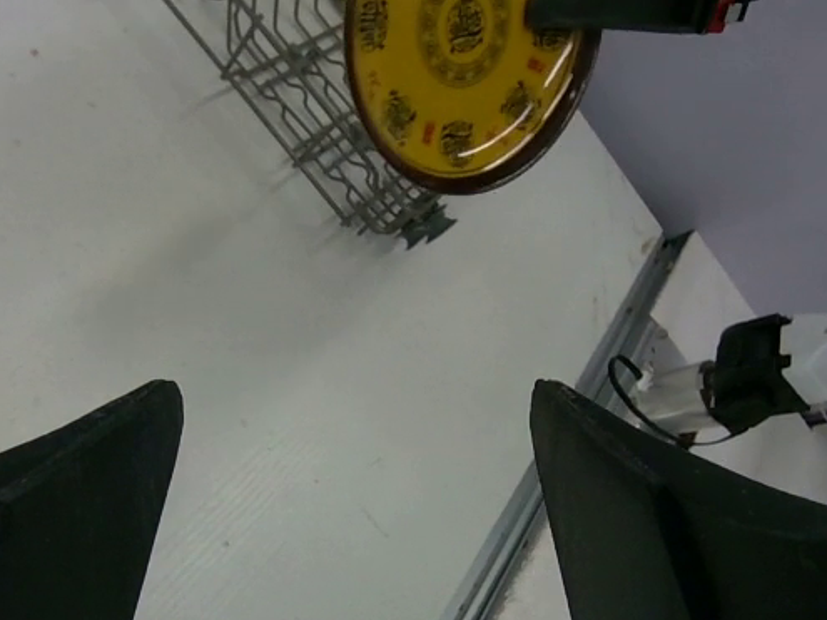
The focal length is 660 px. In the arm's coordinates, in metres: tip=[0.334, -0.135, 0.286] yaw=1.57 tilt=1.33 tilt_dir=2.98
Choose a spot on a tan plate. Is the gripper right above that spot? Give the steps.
Tan plate: pixel (465, 92)
Spot straight below the gripper: (97, 513)
Gap right in the image ~ 0.093 m
Gap up in the image ~ 0.177 m
Image right, in the arm's axes = (cos(yaw), sin(yaw)) = (cos(1.57), sin(1.57)) = (0.001, 1.000)
Image up, in the arm's axes = (-sin(yaw), cos(yaw)) = (-1.000, 0.001)
Move = gap right * image right + gap up * image up = 0.093 * (0.001, 1.000) + 0.177 * (-1.000, 0.001) = (-0.177, 0.093) m
Target = tip + move = (0.334, -0.135) + (-0.177, 0.093) = (0.157, -0.042) m
Length of the move = sqrt((-0.177)**2 + 0.093**2) = 0.200 m
Lined up (within 0.02 m)? 0.200 >= 0.02, so no
